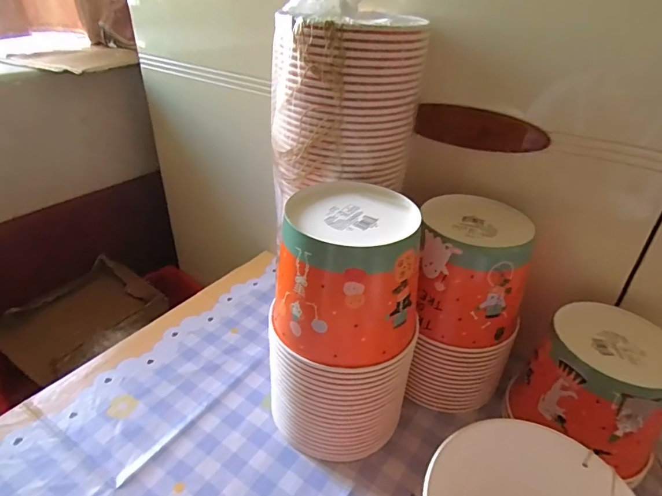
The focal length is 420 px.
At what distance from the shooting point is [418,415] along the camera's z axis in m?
0.548

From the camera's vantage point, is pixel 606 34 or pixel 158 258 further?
pixel 158 258

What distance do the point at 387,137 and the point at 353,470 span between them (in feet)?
1.250

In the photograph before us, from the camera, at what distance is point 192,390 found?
1.843 feet

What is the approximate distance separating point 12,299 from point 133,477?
659 millimetres

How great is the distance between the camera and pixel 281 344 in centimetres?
44.9

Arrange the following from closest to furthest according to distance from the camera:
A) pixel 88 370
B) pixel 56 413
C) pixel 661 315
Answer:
pixel 56 413 < pixel 88 370 < pixel 661 315

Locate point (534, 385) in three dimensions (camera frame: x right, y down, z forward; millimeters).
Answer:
(239, 161, 496)

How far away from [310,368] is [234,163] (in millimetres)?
923

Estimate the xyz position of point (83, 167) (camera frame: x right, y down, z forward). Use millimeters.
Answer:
(-695, -225, 1191)

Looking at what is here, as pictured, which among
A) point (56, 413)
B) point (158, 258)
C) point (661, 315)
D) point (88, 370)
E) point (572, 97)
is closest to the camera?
point (56, 413)

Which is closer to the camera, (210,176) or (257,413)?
(257,413)

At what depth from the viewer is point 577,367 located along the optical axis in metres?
0.440

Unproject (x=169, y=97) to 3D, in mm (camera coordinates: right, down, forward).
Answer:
(-393, -366, 1033)

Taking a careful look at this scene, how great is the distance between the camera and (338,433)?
0.468 meters

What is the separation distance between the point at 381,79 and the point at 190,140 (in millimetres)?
800

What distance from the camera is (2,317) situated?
88.9cm

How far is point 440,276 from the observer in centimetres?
47.7

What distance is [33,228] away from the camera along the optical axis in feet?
2.860

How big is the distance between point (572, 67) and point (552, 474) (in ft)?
2.773

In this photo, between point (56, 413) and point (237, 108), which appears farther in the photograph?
point (237, 108)

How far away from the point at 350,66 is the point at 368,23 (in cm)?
4.2

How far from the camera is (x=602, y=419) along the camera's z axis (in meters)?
0.433
